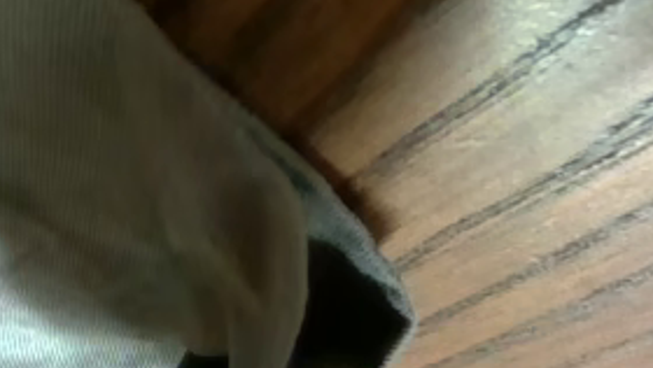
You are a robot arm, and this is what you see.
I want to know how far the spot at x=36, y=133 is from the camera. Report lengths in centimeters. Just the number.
7

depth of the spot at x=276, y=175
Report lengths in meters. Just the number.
0.07

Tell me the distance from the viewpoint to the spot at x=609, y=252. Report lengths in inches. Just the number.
3

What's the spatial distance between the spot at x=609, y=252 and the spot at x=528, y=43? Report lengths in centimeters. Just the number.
3

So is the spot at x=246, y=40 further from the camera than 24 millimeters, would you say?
yes

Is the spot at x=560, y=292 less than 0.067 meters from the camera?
no

